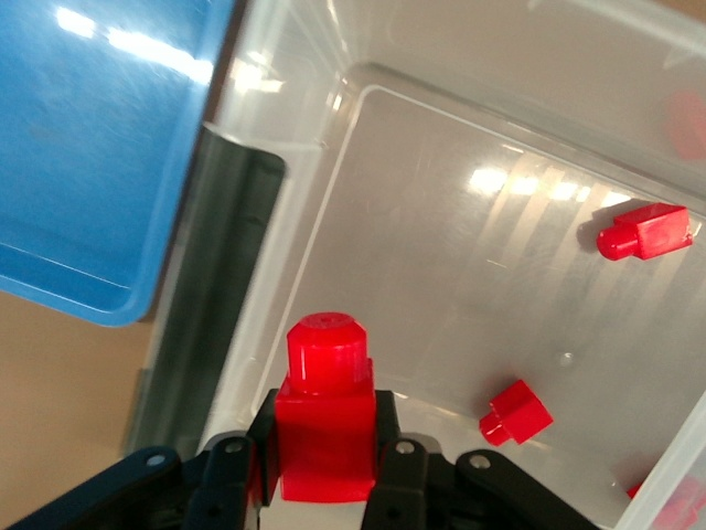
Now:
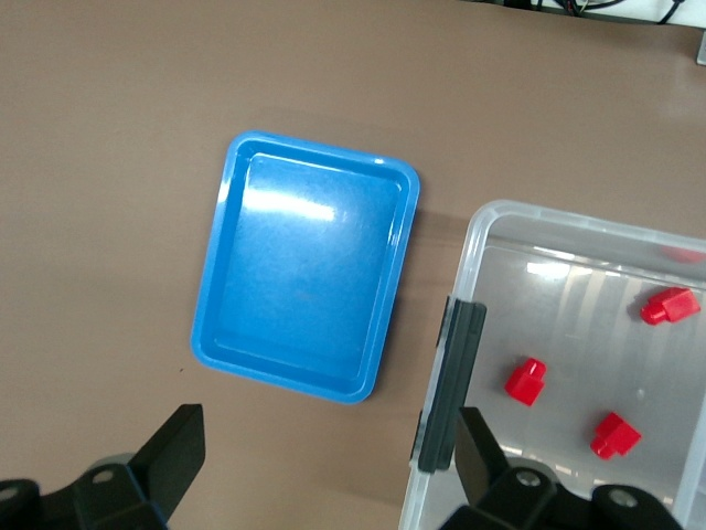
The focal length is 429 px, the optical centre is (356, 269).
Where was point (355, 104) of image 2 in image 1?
out of view
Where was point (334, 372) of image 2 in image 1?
[97, 273]
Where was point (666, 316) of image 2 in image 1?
[637, 247]
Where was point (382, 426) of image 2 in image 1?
hidden
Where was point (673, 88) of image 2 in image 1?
out of view
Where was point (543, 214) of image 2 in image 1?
out of view
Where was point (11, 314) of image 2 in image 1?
out of view
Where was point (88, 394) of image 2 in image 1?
out of view
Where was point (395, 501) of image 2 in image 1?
hidden
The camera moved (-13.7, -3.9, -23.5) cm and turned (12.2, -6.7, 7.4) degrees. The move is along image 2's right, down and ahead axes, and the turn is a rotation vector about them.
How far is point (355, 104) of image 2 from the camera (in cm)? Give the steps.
Same point in image 1: out of view, so can't triangulate
Estimated depth ≈ 58.3 cm
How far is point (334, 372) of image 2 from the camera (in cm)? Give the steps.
Same point in image 1: (97, 273)
Lens distortion: small
With the camera's turn undone = (97, 273) rotated by (-12.2, 6.7, -7.4) degrees = (163, 392)
Shift in x = 163 − 334 = -171 px
Pixels from centre = 163 − 356 = -193 px
Depth = (focal length × move right − pixels from centre × move ahead) ÷ shift = (429 × (-13.7) − (-193) × (-23.5)) ÷ (-171) = (-5877.3 − 4535.5) ÷ (-171) = -10412.8 ÷ (-171) = 60.9 cm
